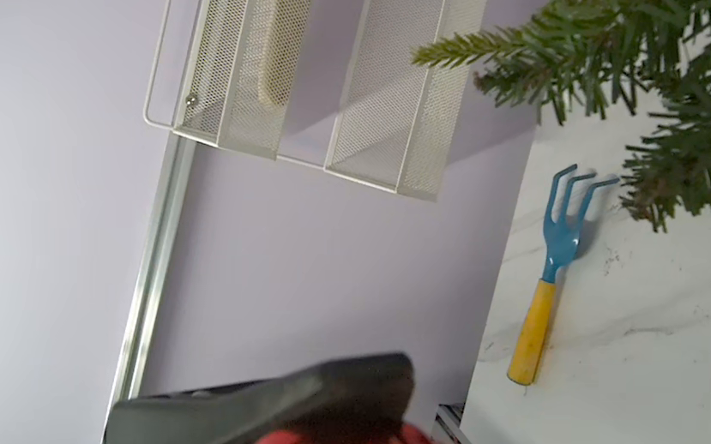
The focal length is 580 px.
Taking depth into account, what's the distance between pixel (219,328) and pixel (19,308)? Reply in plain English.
Roughly 214 millimetres.

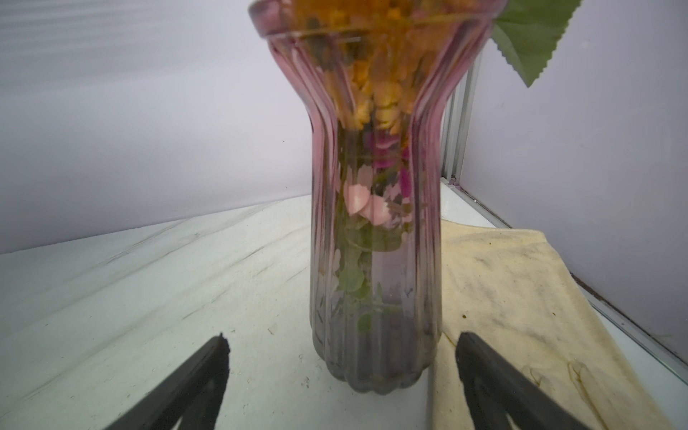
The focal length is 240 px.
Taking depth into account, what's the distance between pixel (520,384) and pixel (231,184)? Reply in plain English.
Roughly 431 millimetres.

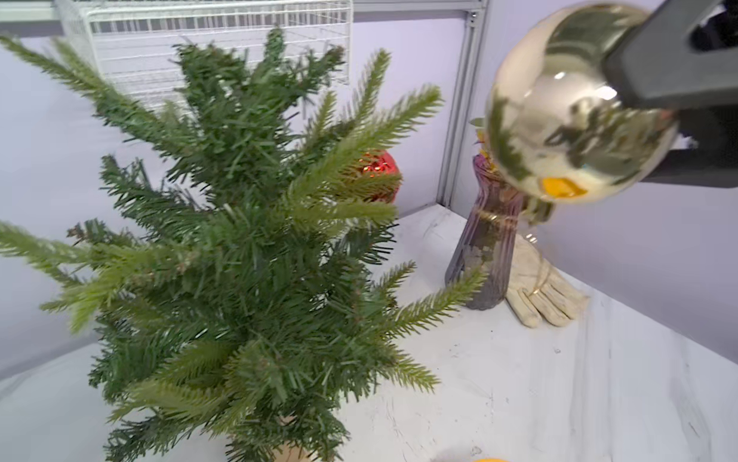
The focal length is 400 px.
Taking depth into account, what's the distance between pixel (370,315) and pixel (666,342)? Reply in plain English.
Roughly 592 millimetres.

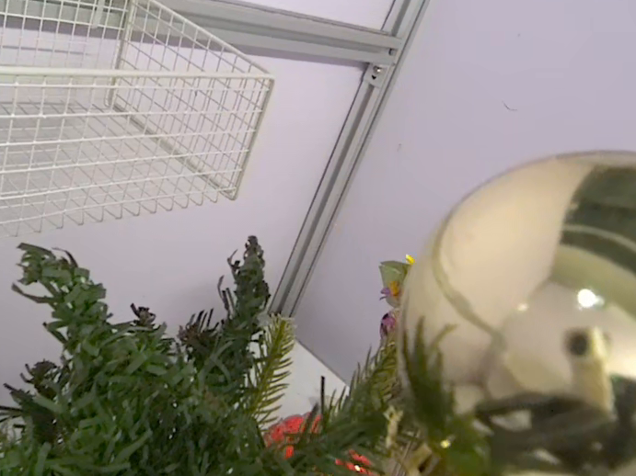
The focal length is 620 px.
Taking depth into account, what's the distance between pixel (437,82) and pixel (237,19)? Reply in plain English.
Roughly 330 millimetres.

